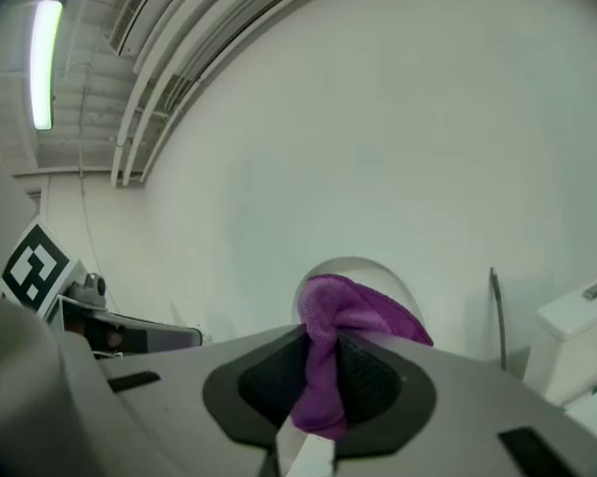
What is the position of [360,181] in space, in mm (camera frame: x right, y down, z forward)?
(149, -140, 397)

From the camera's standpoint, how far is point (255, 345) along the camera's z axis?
0.259 ft

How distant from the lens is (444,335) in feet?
0.913

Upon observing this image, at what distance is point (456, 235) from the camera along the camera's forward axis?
0.276m

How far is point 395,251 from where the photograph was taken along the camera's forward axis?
0.347 meters

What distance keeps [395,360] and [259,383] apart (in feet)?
0.196

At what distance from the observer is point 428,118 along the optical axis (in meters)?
0.294

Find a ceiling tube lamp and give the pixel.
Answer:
(46, 63)

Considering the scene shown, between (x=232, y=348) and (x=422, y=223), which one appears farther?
(x=422, y=223)

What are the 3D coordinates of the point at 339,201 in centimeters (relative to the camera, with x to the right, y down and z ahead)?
(10.3, -9.5, 42.9)

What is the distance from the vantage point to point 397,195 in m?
0.347

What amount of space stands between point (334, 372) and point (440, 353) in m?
0.066

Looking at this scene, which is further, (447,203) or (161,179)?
(161,179)

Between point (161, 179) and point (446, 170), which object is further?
point (161, 179)

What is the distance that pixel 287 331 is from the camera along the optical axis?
96mm

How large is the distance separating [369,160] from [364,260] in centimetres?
24.5

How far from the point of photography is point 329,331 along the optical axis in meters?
0.094

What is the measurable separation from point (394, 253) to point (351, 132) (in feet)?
1.083
